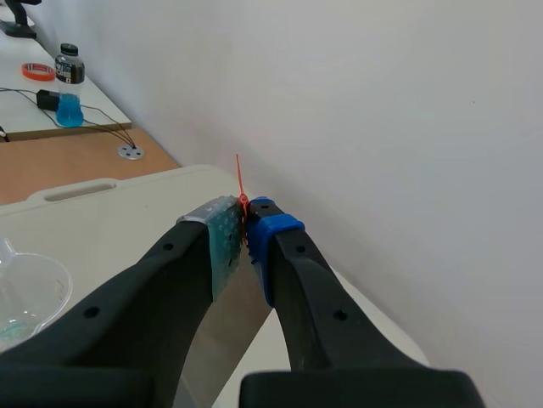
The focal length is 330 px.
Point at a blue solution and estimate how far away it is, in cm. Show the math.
Pixel: (69, 112)
Edges: (69, 93), (69, 127)
Apparent span = 127 - 93 = 34 px
Real span: about 9.3 cm
Distance from the camera = focal length * real span / apparent span = 330 * 9.3 / 34 = 90.3 cm
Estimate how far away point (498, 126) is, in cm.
48.6
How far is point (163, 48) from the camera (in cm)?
90.7
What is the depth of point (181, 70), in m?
0.89
